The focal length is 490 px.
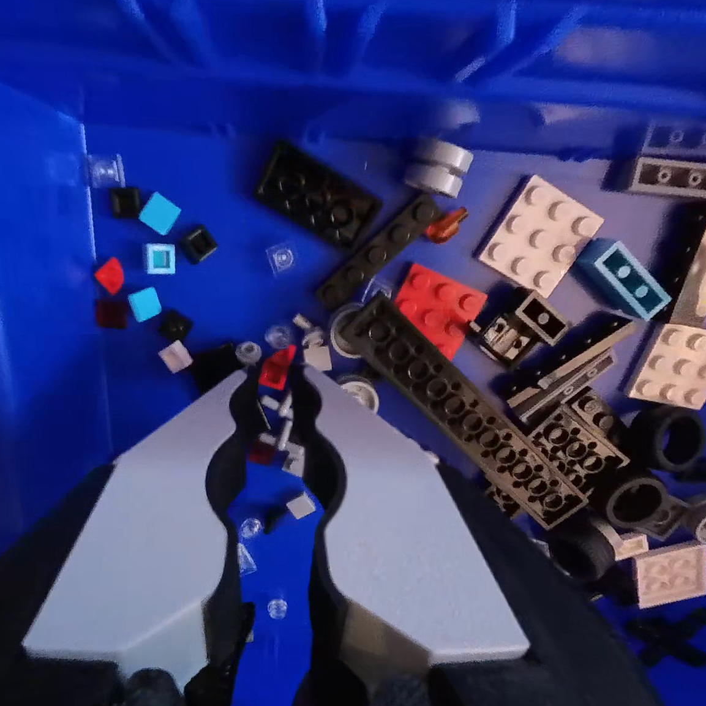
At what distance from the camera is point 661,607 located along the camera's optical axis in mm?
201

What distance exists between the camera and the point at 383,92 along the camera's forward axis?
0.096 metres

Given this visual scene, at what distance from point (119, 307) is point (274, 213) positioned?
5.3cm

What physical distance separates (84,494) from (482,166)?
12.9 cm

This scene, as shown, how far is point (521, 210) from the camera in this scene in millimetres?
148

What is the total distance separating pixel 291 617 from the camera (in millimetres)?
182

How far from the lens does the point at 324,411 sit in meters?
0.112

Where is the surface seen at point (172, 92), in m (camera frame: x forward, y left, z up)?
(0.100, 0.037, 0.050)

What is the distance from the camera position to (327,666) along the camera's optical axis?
0.167m

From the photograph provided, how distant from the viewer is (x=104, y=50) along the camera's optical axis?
82 mm

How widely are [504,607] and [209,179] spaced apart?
124mm

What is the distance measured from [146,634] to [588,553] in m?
0.152

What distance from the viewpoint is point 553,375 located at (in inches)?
6.20

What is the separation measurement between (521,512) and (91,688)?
0.157 metres

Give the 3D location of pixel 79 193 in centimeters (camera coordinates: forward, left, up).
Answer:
(13.0, 7.4, 4.2)

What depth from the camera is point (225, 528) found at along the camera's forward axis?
0.077 meters

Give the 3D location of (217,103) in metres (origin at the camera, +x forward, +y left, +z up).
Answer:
(0.107, 0.029, 0.051)
